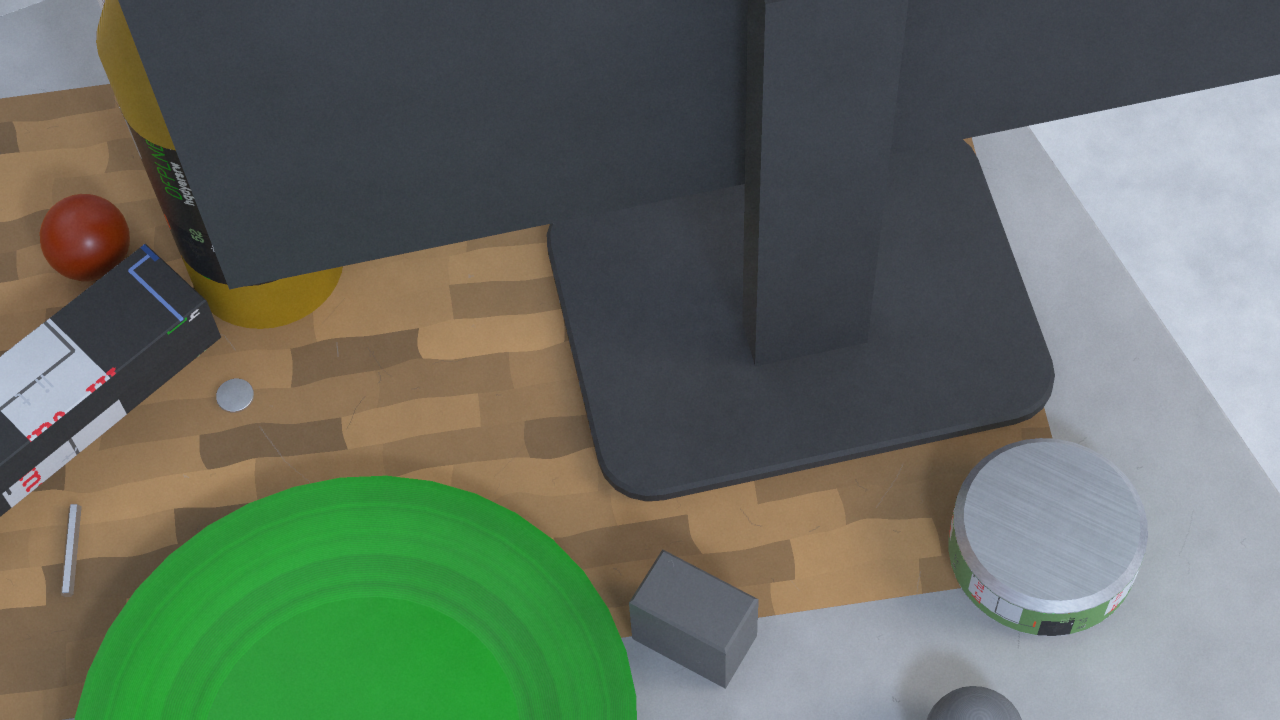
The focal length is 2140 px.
Estimate the true distance between the monitor at (671, 116) and the can at (1047, 537).
A) 0.09 m
B) 0.15 m
C) 0.06 m
D) 0.25 m
D)

Let me know the depth of the ball at (84, 237).
A) 0.41 m
B) 0.65 m
C) 1.03 m
C)

how far is it pixel (540, 33) to the coin at (235, 395)
A) 0.30 m
B) 0.52 m
A)

Could you estimate how far the coin at (235, 395) is from the camera?
A) 0.58 m
B) 1.02 m
B)

Given 2 m, is the monitor at (671, 116) nearer the camera than that?
A) Yes
B) No
A)

What's the depth to the can at (1047, 537)?
A) 0.55 m
B) 0.32 m
C) 0.19 m
D) 0.94 m
D)

